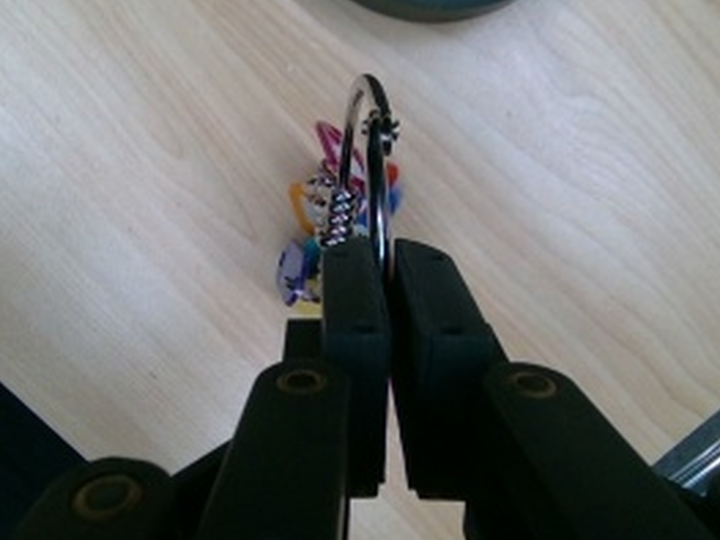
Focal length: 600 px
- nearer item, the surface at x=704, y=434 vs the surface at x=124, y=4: surface at x=124, y=4
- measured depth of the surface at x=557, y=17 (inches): 11
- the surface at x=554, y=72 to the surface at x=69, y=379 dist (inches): 10
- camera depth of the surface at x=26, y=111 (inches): 10
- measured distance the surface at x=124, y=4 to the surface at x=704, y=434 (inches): 15
